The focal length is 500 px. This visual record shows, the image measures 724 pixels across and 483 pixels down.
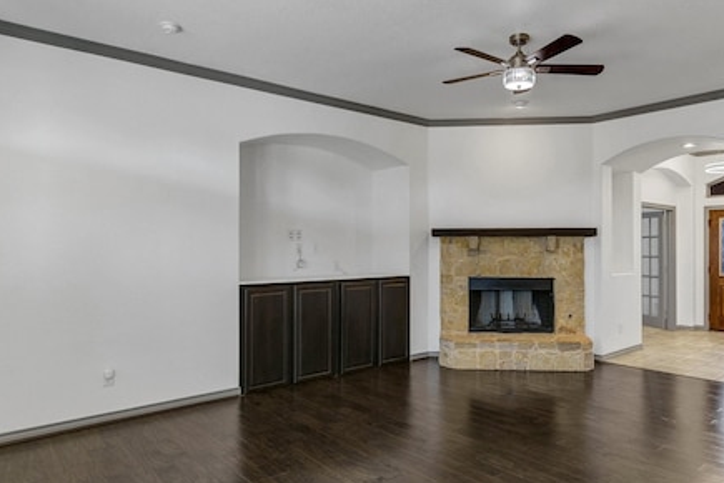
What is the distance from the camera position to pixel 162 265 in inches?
172

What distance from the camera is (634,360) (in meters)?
5.77

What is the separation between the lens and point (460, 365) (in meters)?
5.59

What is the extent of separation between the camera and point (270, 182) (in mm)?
5788

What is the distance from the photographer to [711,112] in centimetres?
482

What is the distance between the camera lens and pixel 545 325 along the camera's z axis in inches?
233

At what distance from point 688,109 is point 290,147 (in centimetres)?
442

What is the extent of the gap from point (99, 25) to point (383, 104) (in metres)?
2.80

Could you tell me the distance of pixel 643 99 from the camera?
5.08 metres

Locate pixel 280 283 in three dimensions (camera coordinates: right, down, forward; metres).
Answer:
(-0.79, 0.42, 5.03)

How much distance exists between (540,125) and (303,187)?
300 cm

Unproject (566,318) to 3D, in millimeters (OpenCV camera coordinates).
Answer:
(2510, 945, 5814)

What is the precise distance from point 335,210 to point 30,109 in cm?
328

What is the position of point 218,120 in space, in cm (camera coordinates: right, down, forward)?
(-129, -110, 470)

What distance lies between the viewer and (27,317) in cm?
381

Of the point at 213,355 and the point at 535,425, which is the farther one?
the point at 213,355

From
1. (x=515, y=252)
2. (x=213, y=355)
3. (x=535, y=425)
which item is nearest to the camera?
(x=535, y=425)

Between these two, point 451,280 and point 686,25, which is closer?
point 686,25

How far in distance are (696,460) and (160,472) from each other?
3412mm

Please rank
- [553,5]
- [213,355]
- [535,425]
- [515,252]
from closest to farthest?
[553,5] → [535,425] → [213,355] → [515,252]

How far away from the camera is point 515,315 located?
610 centimetres

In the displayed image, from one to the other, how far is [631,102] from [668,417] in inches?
131

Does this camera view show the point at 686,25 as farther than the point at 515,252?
No
